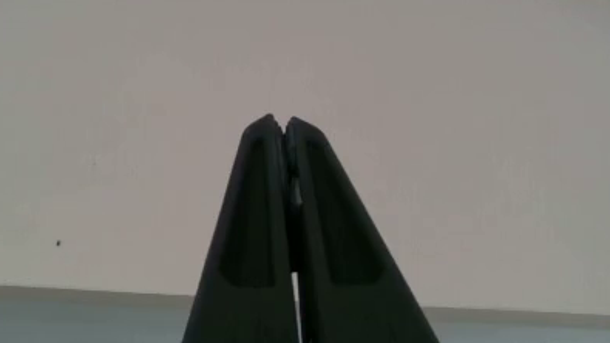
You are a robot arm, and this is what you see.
**Question:** i need the depth for the point at <601, 331>
Report lengths in centimeters. Digits only.
**Answer:** 36.0

**Question:** Quick one: the point at <603, 132> nearer the lens than the point at <559, 51>? (yes/no)
**Answer:** Yes.

**Question:** closer to camera: the point at <61, 85> or the point at <382, 13>?
**Answer:** point at <61, 85>

**Question:** In terms of depth, which comes first from the camera: the point at <23, 99> or the point at <323, 59>?
**Answer:** point at <23, 99>

